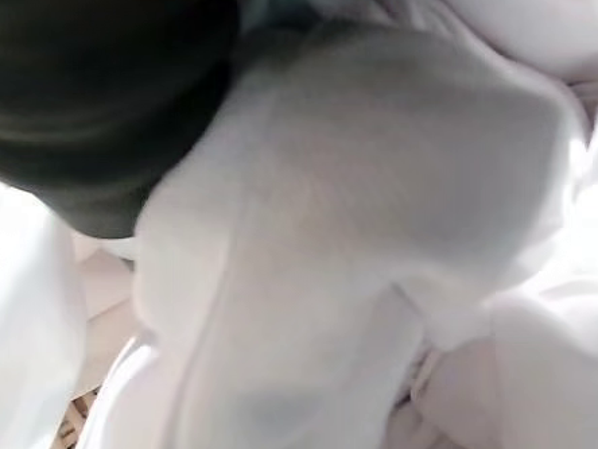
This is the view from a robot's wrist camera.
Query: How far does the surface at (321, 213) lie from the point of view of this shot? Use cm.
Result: 7.5
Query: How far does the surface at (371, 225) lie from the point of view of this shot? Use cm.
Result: 7.5
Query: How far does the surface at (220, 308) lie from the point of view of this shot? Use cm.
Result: 7.8
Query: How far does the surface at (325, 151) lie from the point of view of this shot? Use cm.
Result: 7.7
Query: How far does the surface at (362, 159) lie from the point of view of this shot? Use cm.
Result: 7.7
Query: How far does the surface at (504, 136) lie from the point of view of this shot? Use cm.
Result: 8.1
